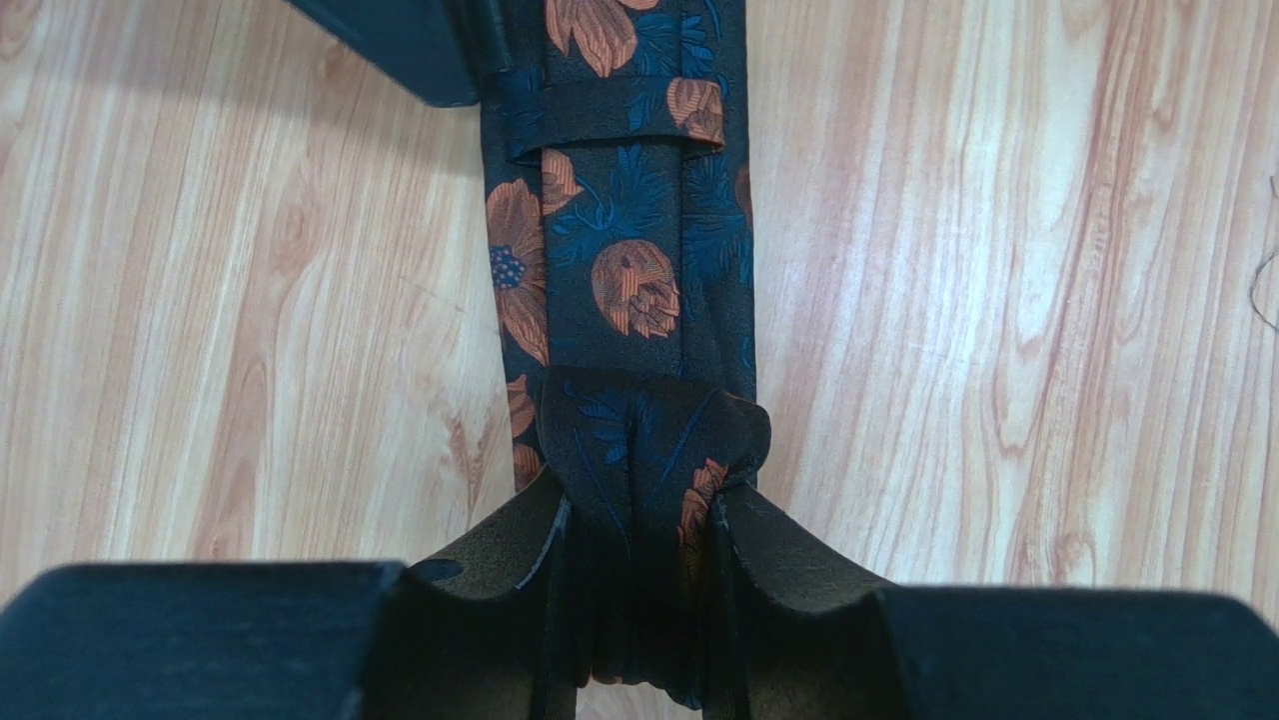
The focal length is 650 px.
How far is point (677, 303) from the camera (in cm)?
14.5
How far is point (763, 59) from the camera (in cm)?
16.1
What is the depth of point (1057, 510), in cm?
15.0
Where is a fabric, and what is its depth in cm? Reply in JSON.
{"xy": [615, 111], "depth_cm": 14.5}
